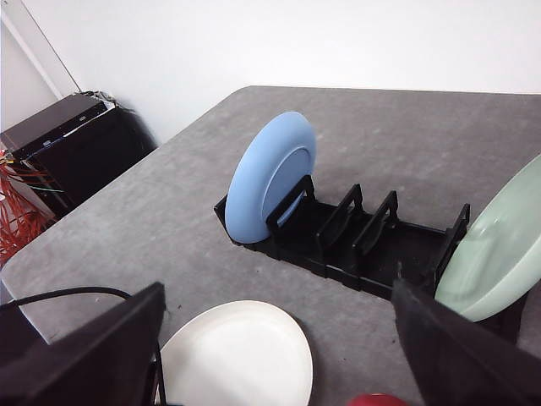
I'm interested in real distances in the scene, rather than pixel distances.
(1) how far point (404, 315) from point (112, 266)
Solution: 656 mm.
(2) Which of the two, point (75, 57) or point (112, 266), is further from the camera?
Solution: Point (75, 57).
(3) am i right that point (350, 306) is further from camera than point (68, 42)
Answer yes or no.
Solution: No.
(4) farther from camera: point (386, 105) or point (404, 315)?
Solution: Point (386, 105).
(5) How far away from the viewer does point (212, 171) sit?
Solution: 820 mm.
(6) How far is point (68, 42) away from point (212, 171)?
Solution: 1342 mm.
(7) what's the real distance point (386, 105) to point (350, 306)
Solution: 482 mm.
